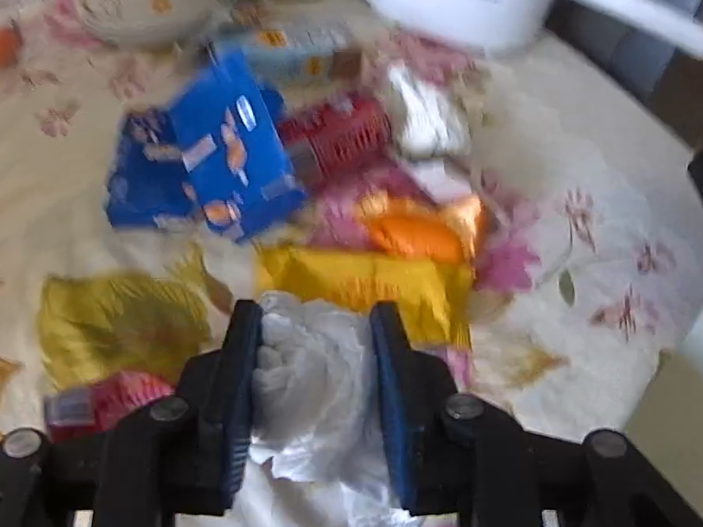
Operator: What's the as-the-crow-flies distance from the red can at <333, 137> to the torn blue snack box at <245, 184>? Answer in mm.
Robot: 63 millimetres
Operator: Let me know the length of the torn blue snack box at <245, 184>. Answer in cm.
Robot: 10.2 centimetres
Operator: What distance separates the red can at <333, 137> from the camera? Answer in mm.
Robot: 295 millimetres
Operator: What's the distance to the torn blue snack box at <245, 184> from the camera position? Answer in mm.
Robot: 269 millimetres
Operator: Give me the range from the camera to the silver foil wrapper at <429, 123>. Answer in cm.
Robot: 32.4 centimetres
